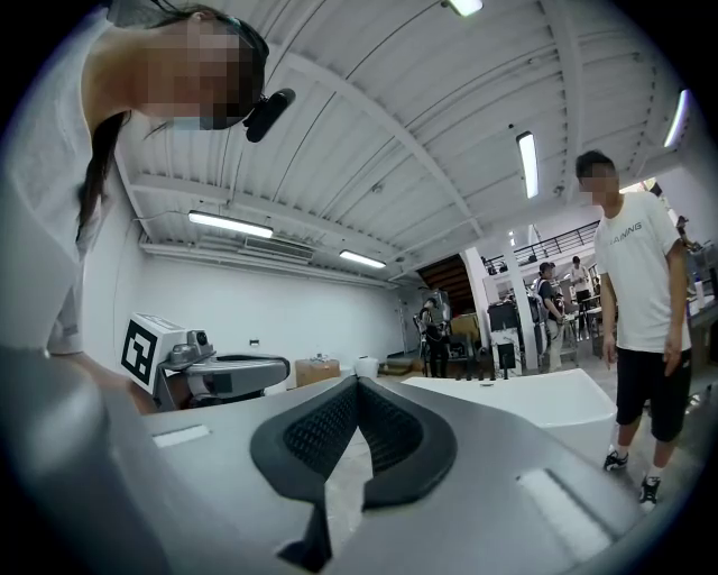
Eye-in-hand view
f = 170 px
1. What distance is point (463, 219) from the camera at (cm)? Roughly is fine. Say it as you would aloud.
Two hundred fifty-five centimetres.
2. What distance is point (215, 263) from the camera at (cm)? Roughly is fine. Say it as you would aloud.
Two hundred fifty-seven centimetres.
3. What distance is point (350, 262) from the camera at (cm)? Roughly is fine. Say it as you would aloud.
Three hundred ninety-four centimetres.
